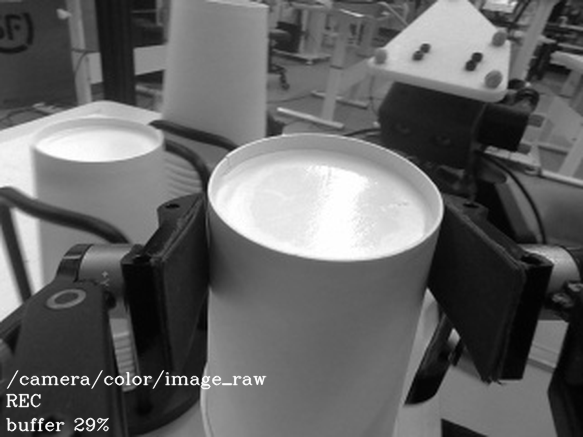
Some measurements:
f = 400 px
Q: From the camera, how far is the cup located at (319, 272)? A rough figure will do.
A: 8 cm
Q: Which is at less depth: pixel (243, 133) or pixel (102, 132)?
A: pixel (102, 132)
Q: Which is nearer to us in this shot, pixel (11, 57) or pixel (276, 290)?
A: pixel (276, 290)
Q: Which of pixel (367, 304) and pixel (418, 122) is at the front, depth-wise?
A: pixel (367, 304)
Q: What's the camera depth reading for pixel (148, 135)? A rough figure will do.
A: 19 cm
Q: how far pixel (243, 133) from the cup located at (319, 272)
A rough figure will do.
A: 18 cm
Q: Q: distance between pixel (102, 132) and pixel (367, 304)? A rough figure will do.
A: 16 cm
